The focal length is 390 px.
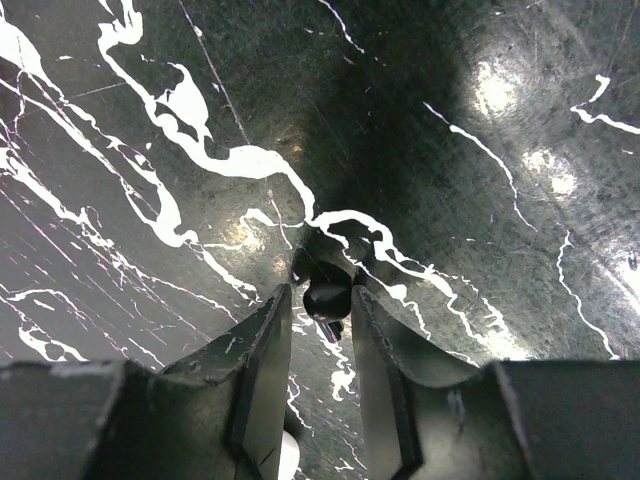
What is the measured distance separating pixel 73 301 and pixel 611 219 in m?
0.225

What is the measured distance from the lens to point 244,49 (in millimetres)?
115

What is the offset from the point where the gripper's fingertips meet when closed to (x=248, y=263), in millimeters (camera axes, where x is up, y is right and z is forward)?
(12, -28, 6)

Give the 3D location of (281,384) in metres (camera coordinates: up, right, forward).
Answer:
(-0.042, -0.013, 0.117)

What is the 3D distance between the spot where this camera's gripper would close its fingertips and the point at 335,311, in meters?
0.009

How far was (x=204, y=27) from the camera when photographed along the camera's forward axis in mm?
114

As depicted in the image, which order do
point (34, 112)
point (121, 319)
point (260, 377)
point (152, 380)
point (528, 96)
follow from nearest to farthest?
1. point (152, 380)
2. point (260, 377)
3. point (528, 96)
4. point (34, 112)
5. point (121, 319)

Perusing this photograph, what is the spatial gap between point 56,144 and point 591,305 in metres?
0.201

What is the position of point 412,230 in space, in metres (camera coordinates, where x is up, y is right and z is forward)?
(0.005, 0.030, 0.133)

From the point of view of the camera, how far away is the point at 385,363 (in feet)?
0.255

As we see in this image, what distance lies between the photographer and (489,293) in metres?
0.139

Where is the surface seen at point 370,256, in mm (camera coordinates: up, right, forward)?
(-4, 17, 142)

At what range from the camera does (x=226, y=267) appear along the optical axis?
158 millimetres

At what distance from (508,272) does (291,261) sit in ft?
0.254

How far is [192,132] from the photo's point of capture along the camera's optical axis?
0.132 meters

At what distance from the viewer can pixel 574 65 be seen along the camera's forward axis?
0.100 meters

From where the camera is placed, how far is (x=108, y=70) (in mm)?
127

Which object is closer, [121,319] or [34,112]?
[34,112]

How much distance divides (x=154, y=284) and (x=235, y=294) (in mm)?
38

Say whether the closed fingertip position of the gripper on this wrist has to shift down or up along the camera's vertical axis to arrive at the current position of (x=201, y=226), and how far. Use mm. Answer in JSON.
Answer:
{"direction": "up", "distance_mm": 26}

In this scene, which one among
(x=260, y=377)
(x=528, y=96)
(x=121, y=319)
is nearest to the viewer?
(x=260, y=377)

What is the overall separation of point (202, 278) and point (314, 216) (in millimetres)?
59

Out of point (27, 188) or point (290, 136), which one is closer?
point (290, 136)

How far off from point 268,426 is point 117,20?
125mm

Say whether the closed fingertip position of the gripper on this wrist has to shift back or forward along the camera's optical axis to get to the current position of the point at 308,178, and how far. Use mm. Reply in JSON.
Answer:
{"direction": "back", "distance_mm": 18}

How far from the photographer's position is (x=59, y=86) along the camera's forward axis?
133mm

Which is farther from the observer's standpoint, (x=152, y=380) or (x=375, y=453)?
(x=375, y=453)
